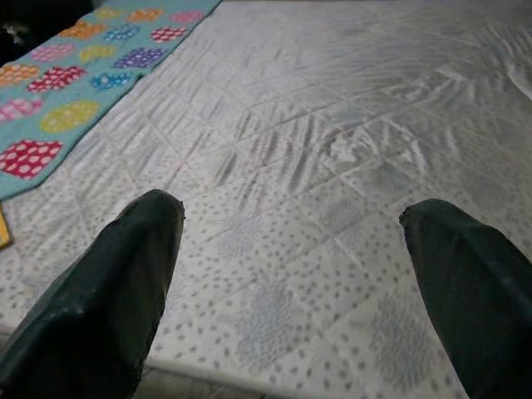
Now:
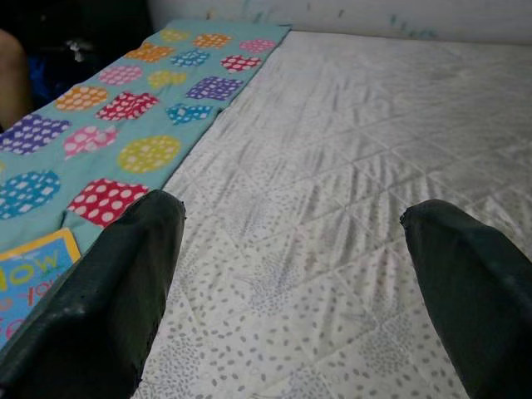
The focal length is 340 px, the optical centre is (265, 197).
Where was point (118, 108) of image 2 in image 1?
[47, 81]
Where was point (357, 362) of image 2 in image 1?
[213, 253]
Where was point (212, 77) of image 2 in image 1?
[139, 48]
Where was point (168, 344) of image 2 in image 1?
[61, 256]
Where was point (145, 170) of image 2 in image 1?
[63, 130]
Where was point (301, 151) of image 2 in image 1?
[206, 104]
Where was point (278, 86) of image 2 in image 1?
[198, 52]
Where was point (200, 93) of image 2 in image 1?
[126, 63]
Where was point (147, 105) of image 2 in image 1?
[74, 76]
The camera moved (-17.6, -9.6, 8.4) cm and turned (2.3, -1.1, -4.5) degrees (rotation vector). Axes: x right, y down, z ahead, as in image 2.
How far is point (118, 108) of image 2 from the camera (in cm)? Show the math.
In image 1: (47, 81)
Lens distortion: small
With the camera's turn undone = (47, 81) rotated by (-2.3, 1.1, 4.5) degrees = (68, 81)
Shift in x = 68 − 118 = -50 px
Pixels from centre = 68 − 265 = -197 px
Depth = (focal length × move right − pixels from centre × move ahead) / shift = (340 × (-17.6) − (-197) × 8.4) / (-50) = (-5984 − (-1654.8)) / (-50) = -4329.2 / (-50) = 86.6 cm
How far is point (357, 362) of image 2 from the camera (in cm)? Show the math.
In image 1: (213, 253)
Lens distortion: small
With the camera's turn undone = (213, 253) rotated by (-2.3, 1.1, 4.5) degrees = (215, 263)
Shift in x = 215 − 357 = -142 px
Pixels from centre = 215 − 265 = -50 px
Depth = (focal length × move right − pixels from centre × move ahead) / shift = (340 × (-17.6) − (-50) × 8.4) / (-142) = (-5984 − (-420)) / (-142) = -5564 / (-142) = 39.2 cm
